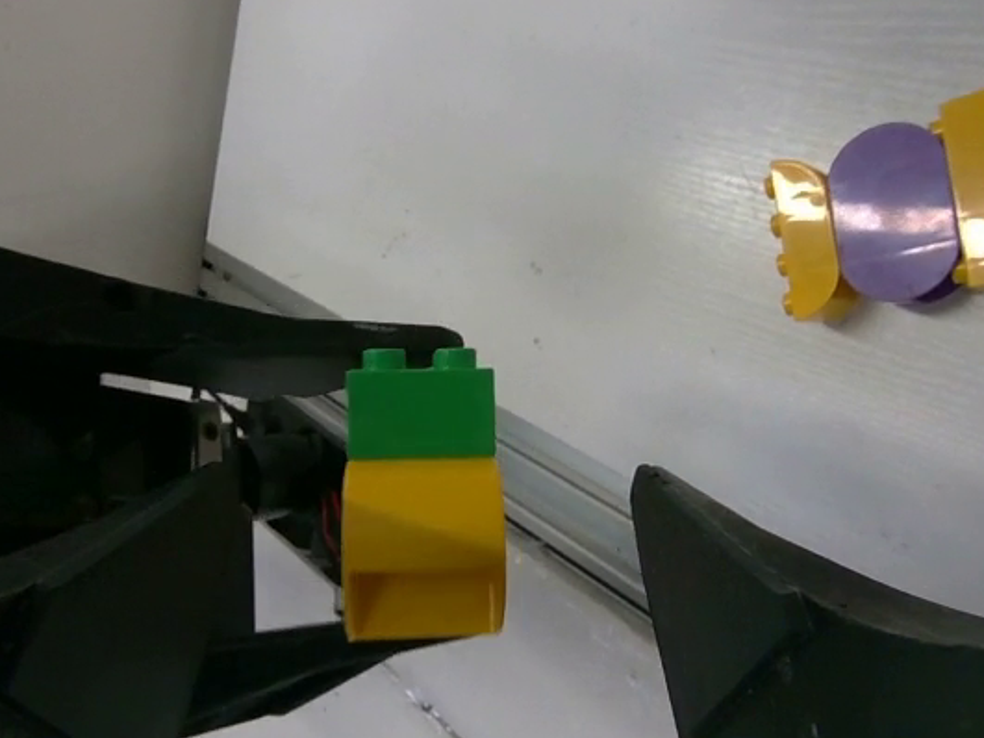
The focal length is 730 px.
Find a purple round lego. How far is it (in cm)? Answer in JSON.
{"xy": [886, 180], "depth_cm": 25.4}
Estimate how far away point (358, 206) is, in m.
0.52
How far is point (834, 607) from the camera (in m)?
0.08
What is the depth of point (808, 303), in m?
0.28
